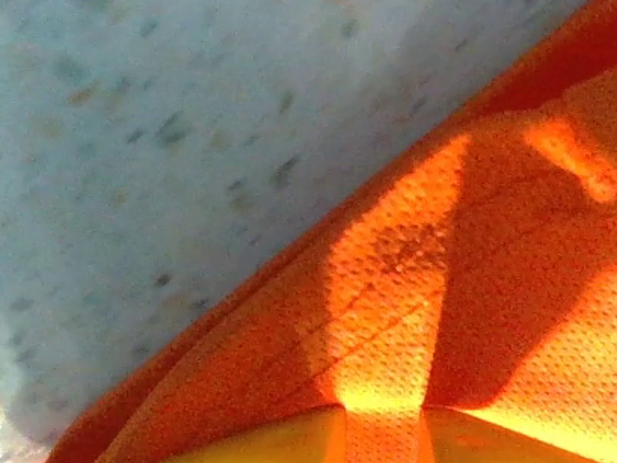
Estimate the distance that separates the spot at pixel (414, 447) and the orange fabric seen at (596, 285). The distance separating the spot at pixel (414, 447) and the orange fabric seen at (596, 285) is roughly 3.8 centimeters.
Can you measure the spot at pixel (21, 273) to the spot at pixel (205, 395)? The estimated distance from the spot at pixel (205, 395) to the spot at pixel (21, 273) is 2.7 centimeters.
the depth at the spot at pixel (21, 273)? The estimated depth of the spot at pixel (21, 273) from the camera is 7.2 centimeters.
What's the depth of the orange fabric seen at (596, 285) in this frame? The distance from the camera to the orange fabric seen at (596, 285) is 8.3 centimeters.
